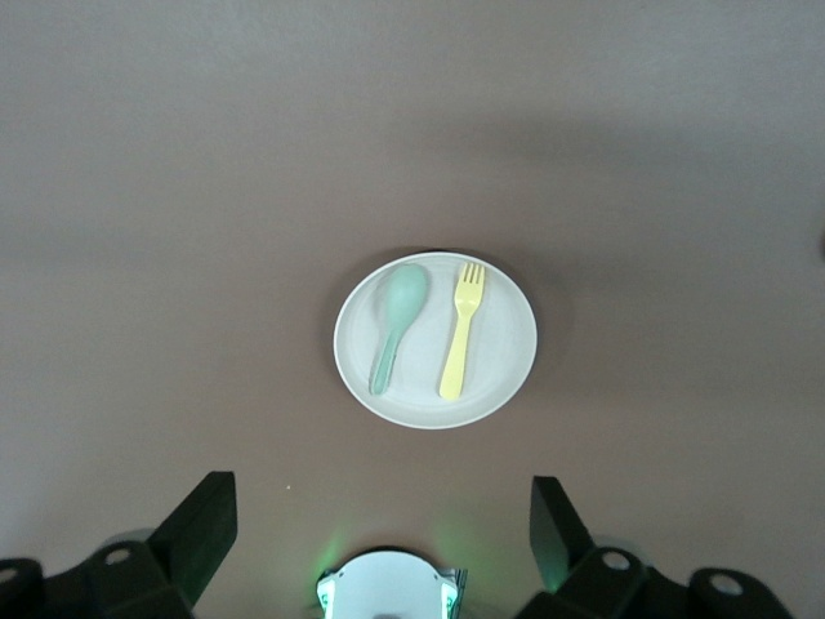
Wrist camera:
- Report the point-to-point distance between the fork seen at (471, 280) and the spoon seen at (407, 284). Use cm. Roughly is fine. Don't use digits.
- Six centimetres.
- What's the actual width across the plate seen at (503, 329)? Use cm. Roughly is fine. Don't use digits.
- Twenty centimetres.
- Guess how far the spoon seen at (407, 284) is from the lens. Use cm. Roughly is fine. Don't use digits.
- Forty-six centimetres.
